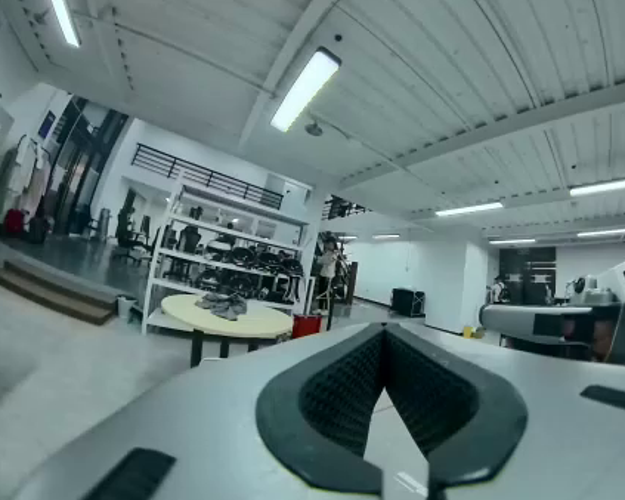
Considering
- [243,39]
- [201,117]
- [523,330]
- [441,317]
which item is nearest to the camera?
[523,330]

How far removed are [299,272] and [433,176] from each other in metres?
2.505

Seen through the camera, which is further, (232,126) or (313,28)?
(232,126)

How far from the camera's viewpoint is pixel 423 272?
5.370m

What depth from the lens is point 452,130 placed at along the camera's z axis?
1.829m

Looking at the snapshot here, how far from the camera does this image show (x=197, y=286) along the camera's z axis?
2844mm

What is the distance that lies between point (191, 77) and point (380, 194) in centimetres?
365.6

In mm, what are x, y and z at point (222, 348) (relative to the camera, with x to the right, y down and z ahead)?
(-807, 851, 1950)

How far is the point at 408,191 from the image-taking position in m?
3.742

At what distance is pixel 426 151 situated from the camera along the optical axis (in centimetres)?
226.6

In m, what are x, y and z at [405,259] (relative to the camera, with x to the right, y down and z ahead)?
(2.555, 0.318, 5.845)

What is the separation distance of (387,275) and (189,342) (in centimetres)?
519.6

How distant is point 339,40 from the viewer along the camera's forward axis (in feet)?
4.191

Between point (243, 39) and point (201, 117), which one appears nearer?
point (243, 39)

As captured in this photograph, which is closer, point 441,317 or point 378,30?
point 378,30

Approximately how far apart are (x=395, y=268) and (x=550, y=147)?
5.058m

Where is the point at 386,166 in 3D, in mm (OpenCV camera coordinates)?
(1035, -1218, 2949)

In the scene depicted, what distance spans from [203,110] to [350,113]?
208.8cm

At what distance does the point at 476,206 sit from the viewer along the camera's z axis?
267.6cm

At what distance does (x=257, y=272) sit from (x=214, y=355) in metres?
1.112

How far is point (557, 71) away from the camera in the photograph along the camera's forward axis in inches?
25.52

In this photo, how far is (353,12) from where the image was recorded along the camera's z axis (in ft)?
3.317

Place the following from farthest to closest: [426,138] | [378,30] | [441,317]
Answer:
[441,317] → [426,138] → [378,30]
